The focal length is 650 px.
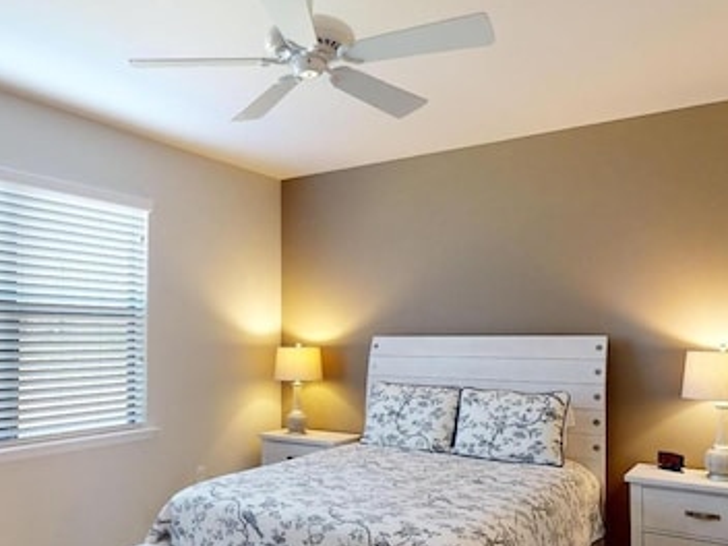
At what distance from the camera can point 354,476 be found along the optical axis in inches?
123

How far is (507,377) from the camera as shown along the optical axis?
4096 millimetres

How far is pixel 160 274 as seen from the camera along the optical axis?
406cm

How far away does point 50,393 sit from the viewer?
3.38 meters

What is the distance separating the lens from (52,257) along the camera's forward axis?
3440mm

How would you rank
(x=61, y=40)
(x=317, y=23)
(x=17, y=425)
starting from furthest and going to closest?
1. (x=17, y=425)
2. (x=61, y=40)
3. (x=317, y=23)

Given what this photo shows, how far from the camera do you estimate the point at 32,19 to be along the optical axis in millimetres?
2509

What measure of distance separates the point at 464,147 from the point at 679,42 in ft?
5.36

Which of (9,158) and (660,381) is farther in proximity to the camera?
(660,381)

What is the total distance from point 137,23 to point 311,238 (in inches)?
103

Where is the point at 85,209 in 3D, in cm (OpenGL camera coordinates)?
(-164, 37, -366)

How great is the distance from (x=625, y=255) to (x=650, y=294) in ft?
0.86

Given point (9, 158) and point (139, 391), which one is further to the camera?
point (139, 391)

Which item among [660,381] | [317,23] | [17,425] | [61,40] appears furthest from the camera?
[660,381]

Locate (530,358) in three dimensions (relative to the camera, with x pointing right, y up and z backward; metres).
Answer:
(0.98, -0.53, -4.06)

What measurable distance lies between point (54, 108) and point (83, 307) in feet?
3.66

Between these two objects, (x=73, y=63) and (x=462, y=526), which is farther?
(x=73, y=63)

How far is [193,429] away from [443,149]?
254 cm

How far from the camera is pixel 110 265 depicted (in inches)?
149

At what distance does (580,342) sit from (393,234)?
147 centimetres

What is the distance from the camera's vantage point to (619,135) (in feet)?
13.2

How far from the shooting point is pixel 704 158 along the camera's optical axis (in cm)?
381

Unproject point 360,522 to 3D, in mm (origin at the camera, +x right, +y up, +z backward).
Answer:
(-18, -939, -2386)
